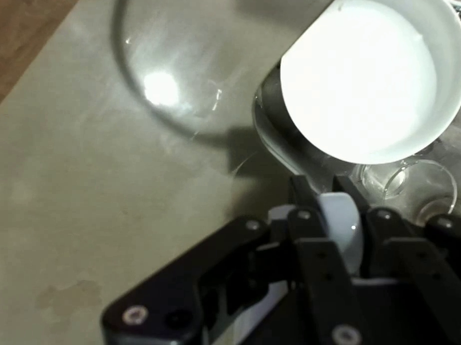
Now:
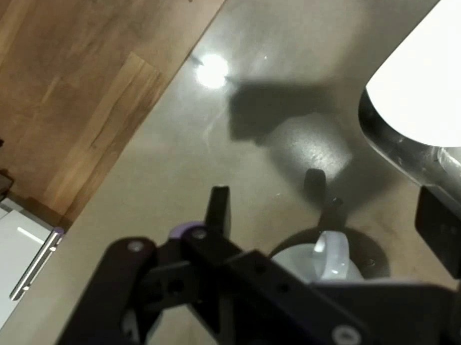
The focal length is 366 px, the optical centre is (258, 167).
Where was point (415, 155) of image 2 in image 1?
[338, 173]
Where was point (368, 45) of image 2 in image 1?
[263, 36]
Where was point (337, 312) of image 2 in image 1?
on the gripper
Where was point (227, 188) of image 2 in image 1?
moved
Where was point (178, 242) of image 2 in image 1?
on the gripper
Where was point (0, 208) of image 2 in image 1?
out of view
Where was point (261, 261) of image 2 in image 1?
on the gripper
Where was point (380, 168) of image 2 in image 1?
[280, 176]
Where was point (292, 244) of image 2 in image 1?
hidden
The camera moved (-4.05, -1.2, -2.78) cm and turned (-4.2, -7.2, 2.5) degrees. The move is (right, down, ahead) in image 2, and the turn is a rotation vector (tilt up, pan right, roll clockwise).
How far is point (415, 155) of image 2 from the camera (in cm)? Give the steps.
In image 1: (338, 173)
Lens distortion: small
Corrected for the turn = (338, 173) rotated by (4.2, 7.2, -2.5) degrees = (388, 141)
Shift in x = 388 - 415 = -27 px
Pixels from centre = 388 - 258 = 130 px
Depth = (focal length × move right - pixels from centre × move ahead) / shift = (366 × (-4.05) - 130 × (-2.78)) / (-27) = (-1482.3 - (-361.4)) / (-27) = -1120.9 / (-27) = 41.5 cm
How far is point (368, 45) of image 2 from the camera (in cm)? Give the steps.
In image 1: (263, 36)
Lens distortion: small
Corrected for the turn = (263, 36) rotated by (4.2, 7.2, -2.5) degrees = (304, 2)
Shift in x = 304 - 368 = -64 px
Pixels from centre = 304 - 258 = 46 px
Depth = (focal length × move right - pixels from centre × move ahead) / shift = (366 × (-4.05) - 46 × (-2.78)) / (-64) = (-1482.3 - (-127.88)) / (-64) = -1354.42 / (-64) = 21.2 cm
